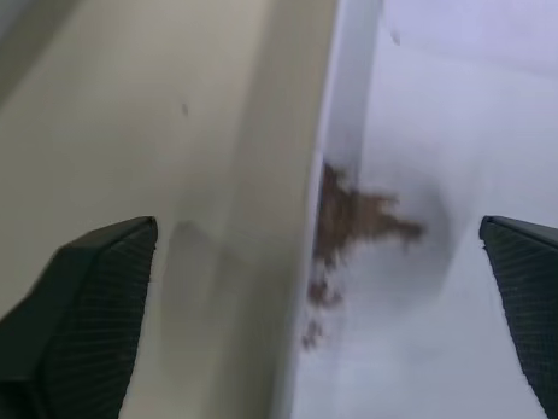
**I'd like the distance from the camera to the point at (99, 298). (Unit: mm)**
Its depth is about 71mm.

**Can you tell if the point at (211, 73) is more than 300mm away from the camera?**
no

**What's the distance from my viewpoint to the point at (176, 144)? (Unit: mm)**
The depth is 118mm.

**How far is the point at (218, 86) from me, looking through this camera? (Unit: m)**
About 0.12m from the camera.

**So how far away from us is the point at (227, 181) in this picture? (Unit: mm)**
116mm from the camera.

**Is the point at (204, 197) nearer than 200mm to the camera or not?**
yes

